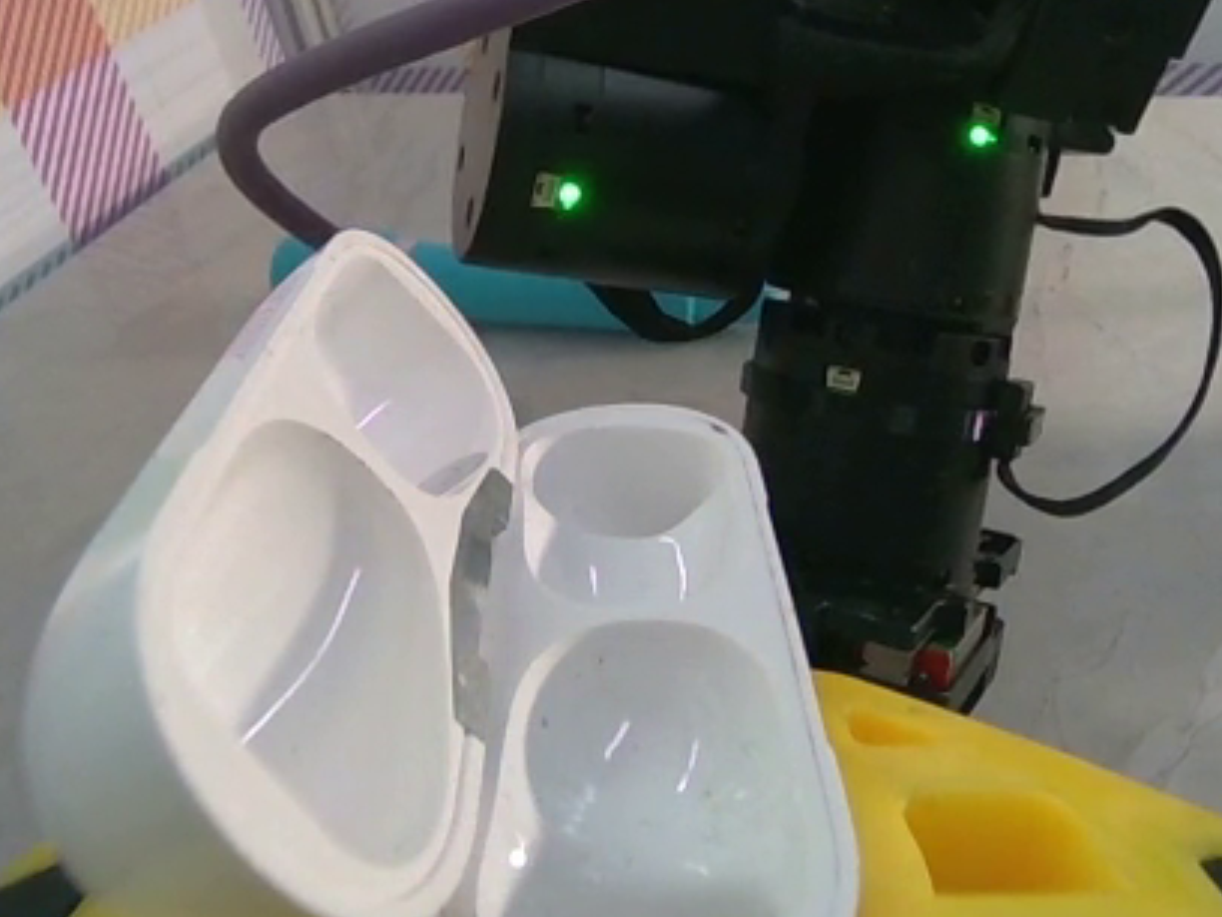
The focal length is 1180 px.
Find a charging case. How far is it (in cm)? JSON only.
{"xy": [393, 666], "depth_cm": 6.9}
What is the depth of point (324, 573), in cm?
7.0
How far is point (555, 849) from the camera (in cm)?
6.8
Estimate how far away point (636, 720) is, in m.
0.072
